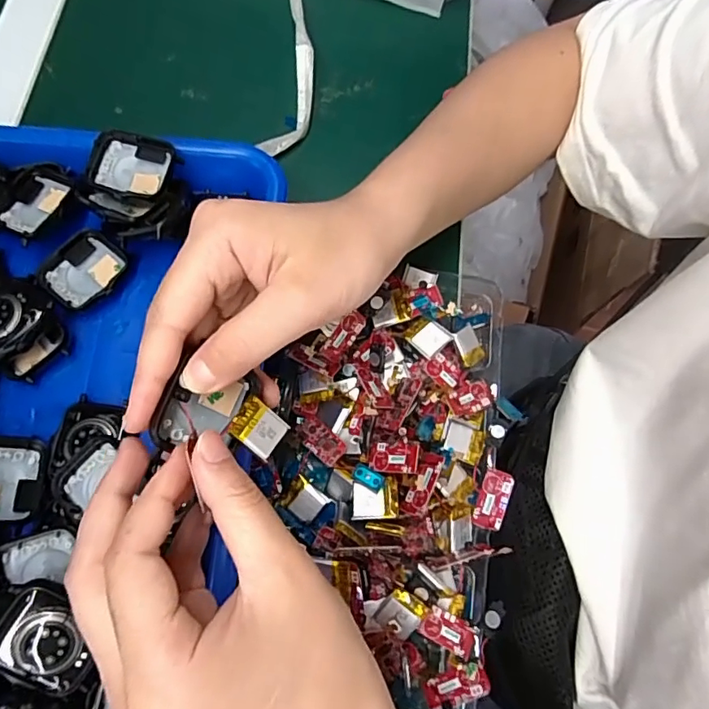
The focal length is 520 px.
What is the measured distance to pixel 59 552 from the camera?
23.1cm

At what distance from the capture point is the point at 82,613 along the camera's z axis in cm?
16.4

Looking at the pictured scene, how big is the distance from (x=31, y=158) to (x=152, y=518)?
9.43 inches

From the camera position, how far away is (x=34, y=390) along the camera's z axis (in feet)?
0.864

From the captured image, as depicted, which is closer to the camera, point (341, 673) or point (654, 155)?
point (341, 673)

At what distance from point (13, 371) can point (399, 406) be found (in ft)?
0.647

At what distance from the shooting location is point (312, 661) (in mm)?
167

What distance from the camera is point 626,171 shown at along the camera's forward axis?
28.9 cm

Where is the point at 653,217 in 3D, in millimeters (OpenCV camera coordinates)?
(169, -77, 292)

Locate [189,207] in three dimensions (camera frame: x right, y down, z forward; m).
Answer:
(-0.089, -0.079, 0.280)

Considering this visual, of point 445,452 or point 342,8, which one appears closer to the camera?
point 445,452

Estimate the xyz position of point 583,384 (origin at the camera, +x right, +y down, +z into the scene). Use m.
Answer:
(0.144, 0.019, 0.326)

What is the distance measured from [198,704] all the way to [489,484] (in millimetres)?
165

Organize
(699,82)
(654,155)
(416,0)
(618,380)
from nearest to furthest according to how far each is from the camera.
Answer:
(699,82)
(654,155)
(618,380)
(416,0)

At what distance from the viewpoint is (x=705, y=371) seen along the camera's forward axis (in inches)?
10.05

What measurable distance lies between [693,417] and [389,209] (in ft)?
0.606

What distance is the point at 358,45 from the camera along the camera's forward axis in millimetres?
365

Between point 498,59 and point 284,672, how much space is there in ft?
1.040

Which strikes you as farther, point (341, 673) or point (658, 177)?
point (658, 177)

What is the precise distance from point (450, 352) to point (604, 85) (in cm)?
16.7

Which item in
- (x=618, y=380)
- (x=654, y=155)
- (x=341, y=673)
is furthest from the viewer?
(x=618, y=380)

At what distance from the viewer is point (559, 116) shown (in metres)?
0.297

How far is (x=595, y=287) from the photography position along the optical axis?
2.388 ft
